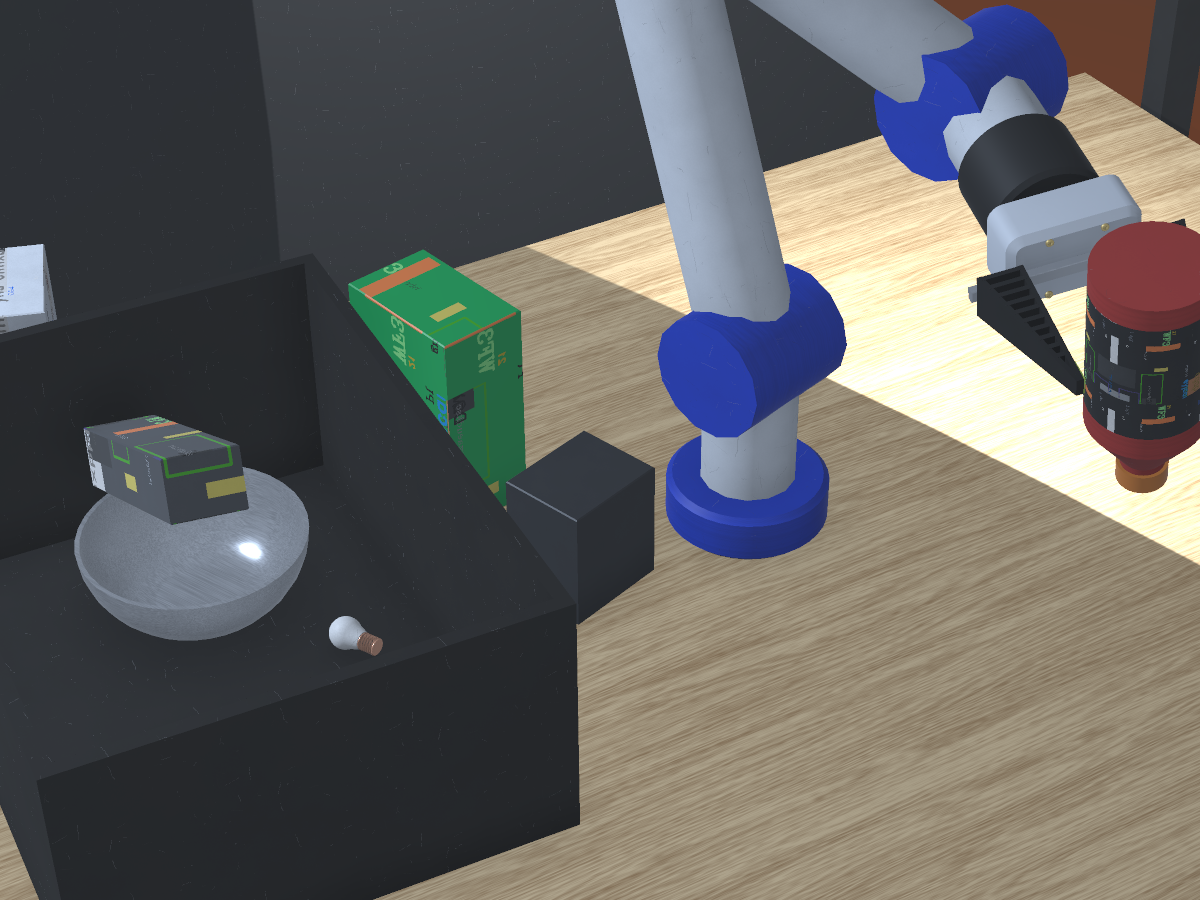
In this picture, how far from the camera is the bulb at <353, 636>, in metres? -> 1.51
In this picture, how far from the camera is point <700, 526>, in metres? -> 1.59
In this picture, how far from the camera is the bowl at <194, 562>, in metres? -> 1.59
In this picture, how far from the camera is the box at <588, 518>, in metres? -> 1.51
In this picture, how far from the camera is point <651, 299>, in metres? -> 1.85
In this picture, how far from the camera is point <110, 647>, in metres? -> 1.53
